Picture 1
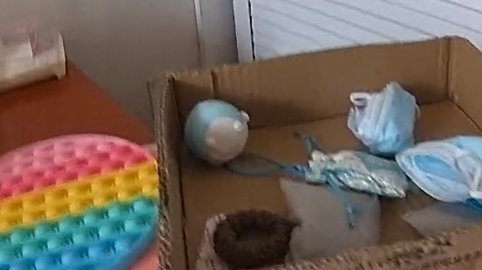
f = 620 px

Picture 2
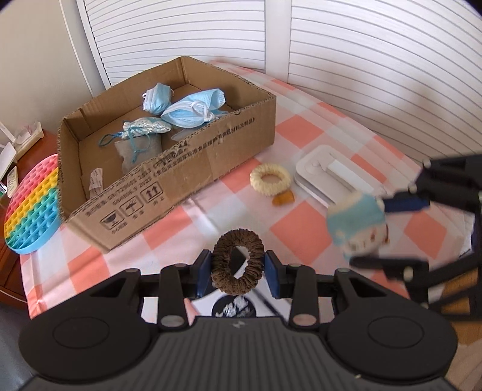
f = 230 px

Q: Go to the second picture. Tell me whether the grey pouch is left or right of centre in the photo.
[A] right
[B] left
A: [B] left
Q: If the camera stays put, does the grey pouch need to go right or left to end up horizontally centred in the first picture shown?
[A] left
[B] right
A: [A] left
